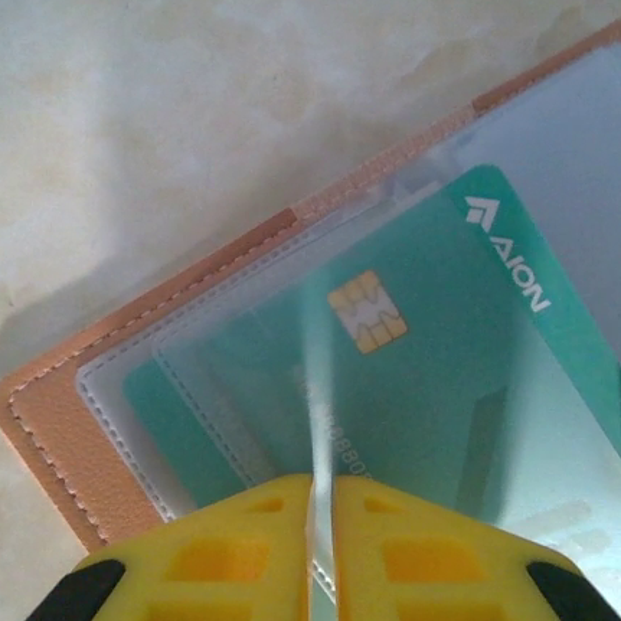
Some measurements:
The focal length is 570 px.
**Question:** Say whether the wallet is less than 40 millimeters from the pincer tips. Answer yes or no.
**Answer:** No

